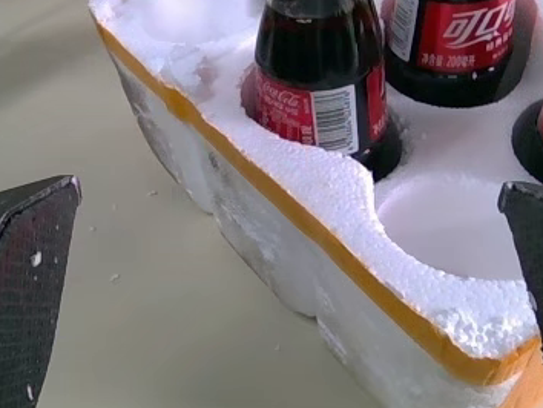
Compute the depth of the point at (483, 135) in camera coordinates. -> 26.3 centimetres
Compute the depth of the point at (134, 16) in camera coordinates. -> 29.4 centimetres
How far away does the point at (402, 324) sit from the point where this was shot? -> 17.8 centimetres
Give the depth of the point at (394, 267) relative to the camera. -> 18.1 centimetres
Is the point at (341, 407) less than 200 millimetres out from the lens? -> no
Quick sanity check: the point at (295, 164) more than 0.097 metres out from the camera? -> yes
